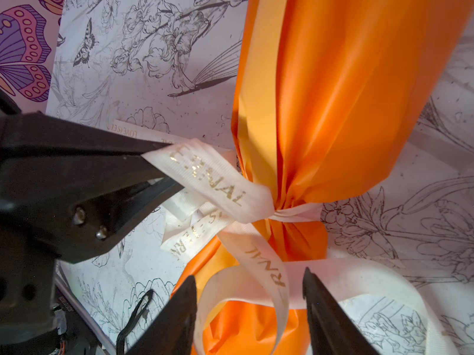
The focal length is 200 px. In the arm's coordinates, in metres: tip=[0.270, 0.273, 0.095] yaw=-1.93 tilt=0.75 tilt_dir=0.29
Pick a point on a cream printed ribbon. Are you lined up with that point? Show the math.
Cream printed ribbon: at (218, 203)
Going straight down, the gripper lands at: (259, 277)
Error right in the image: about -0.016 m
Error up in the image: about 0.036 m
Image right, in the arm's axes = (cos(yaw), sin(yaw)) = (cos(-1.93), sin(-1.93)) = (-0.352, -0.936)
Image up, in the arm's axes = (-sin(yaw), cos(yaw)) = (0.936, -0.352)
Move = error right * image right + error up * image up = -0.016 * (-0.352, -0.936) + 0.036 * (0.936, -0.352) = (0.039, 0.002) m
New position = tip + move = (0.270, 0.273) + (0.039, 0.002) = (0.309, 0.275) m
Length of the move = sqrt(0.039^2 + 0.002^2) = 0.039 m
Lined up (within 0.02 m)? 0.039 >= 0.02, so no
